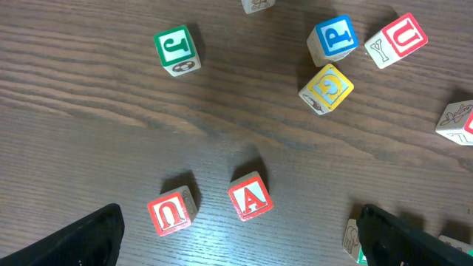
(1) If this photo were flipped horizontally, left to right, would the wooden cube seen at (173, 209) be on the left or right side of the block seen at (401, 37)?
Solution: Right.
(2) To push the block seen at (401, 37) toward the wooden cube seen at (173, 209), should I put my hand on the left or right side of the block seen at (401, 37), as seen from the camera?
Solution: Right.
